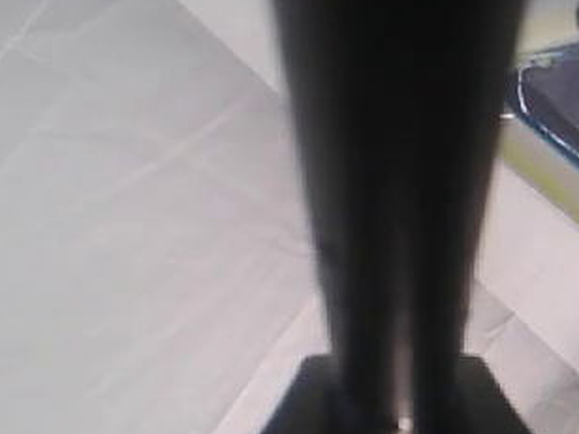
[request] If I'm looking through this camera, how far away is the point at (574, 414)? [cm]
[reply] about 109 cm
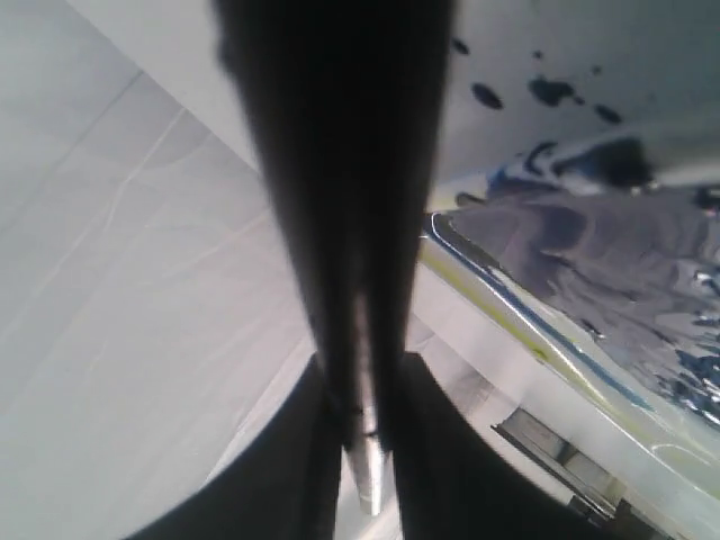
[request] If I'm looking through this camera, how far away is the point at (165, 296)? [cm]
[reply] about 60 cm
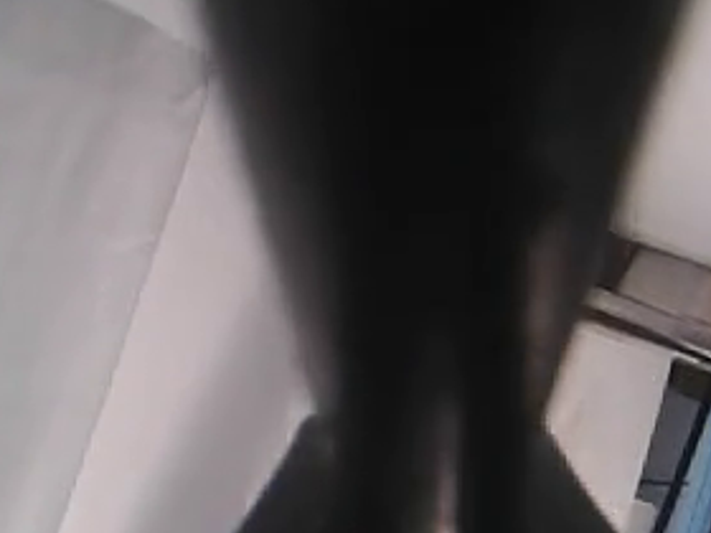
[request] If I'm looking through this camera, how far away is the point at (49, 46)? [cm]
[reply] about 65 cm
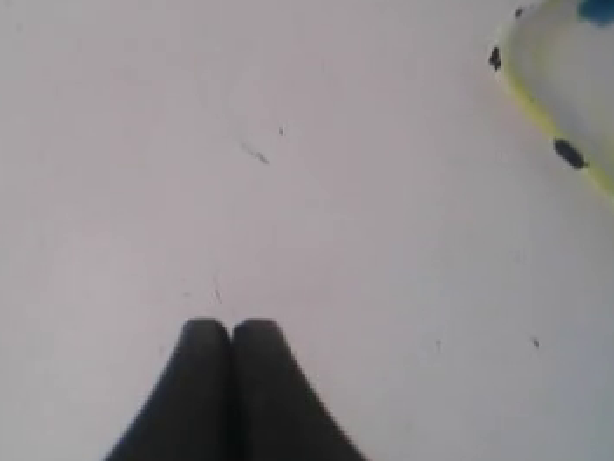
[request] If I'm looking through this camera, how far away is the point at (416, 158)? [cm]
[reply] about 41 cm
